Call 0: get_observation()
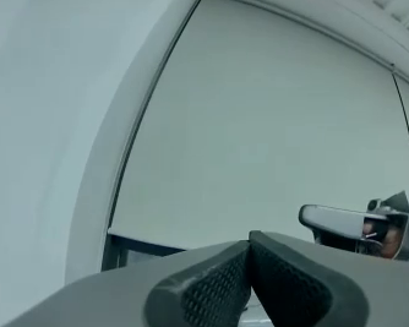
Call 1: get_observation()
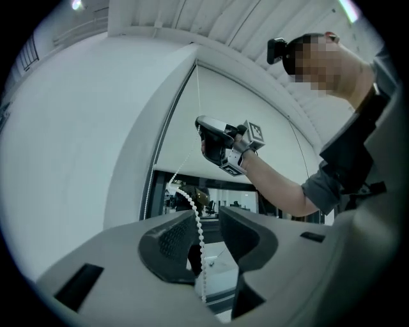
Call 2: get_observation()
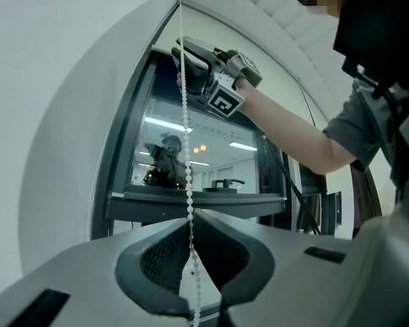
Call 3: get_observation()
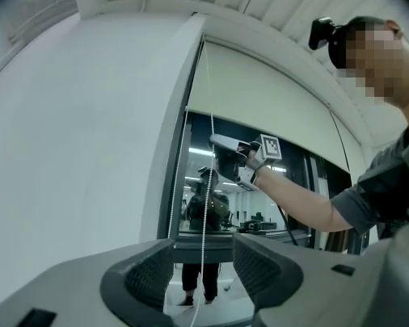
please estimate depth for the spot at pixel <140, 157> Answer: 184 millimetres
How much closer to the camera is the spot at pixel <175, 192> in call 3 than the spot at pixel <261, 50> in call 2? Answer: 522 millimetres
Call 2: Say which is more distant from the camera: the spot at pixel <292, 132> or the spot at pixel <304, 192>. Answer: The spot at pixel <304, 192>
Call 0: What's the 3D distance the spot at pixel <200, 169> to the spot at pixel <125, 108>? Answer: 340 millimetres
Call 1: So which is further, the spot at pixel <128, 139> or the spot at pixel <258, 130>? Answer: The spot at pixel <258, 130>
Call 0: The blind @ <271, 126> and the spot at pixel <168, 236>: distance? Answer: 591 millimetres
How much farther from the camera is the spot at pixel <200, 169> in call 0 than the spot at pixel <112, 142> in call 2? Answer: 398 millimetres
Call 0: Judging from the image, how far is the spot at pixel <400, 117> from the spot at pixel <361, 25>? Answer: 774 millimetres
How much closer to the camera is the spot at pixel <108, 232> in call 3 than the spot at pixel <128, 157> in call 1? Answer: 43 millimetres
